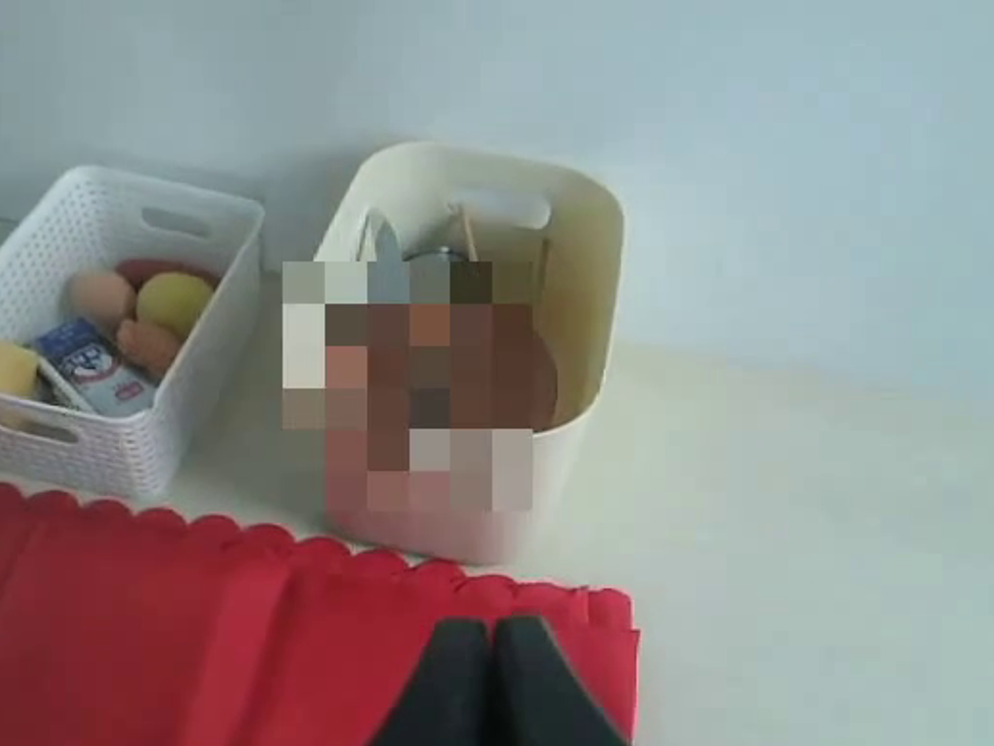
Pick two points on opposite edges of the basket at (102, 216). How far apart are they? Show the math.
Physical span ≈ 23.0 cm
Edge pixels: (8, 470), (176, 183)
Apparent span = √((176 - 8)² + (470 - 183)²) = 333 px
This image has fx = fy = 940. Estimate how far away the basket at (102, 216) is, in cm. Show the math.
Distance from the camera = focal length · physical span / apparent span = 940 · 23.0 / 333 = 64.9 cm
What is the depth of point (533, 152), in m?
0.630
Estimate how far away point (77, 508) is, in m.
0.598
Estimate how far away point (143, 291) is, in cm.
66.7
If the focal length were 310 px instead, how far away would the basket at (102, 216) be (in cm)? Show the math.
Distance from the camera = focal length · physical span / apparent span = 310 · 23.0 / 333 = 21.4 cm
